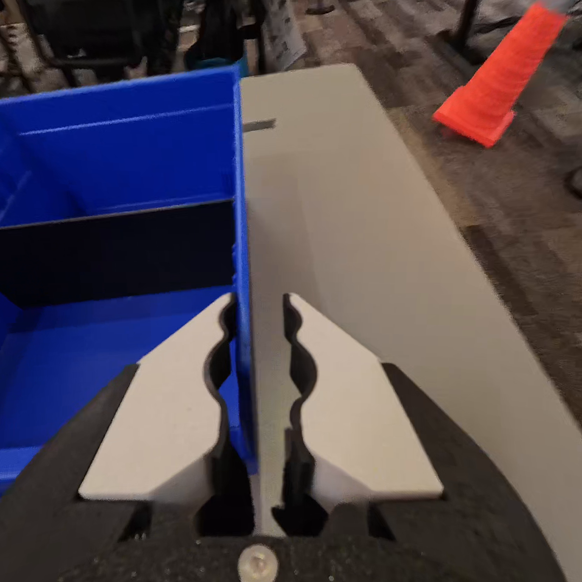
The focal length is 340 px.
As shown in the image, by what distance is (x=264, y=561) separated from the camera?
4.7 centimetres

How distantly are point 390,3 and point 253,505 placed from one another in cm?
414.3

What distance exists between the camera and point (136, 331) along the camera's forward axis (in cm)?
24.3

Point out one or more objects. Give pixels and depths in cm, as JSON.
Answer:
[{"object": "orange traffic cone", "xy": [513, 51], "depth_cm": 151.8}, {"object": "blue bin", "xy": [55, 170], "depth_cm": 32.0}]

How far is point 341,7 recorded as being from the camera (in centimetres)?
338.8

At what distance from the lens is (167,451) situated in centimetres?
6.5

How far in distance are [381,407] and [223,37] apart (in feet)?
7.036

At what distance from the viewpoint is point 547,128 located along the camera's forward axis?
176.7 cm

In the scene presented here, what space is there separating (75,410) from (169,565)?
0.204m

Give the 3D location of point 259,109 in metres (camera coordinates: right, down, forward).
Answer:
(-0.048, -0.238, 0.492)

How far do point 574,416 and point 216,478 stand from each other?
1.090m

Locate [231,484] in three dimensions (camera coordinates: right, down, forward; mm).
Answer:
(-33, 106, 171)

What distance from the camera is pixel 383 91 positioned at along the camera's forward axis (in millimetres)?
2161

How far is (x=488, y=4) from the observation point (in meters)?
3.073

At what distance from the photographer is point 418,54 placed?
8.213ft
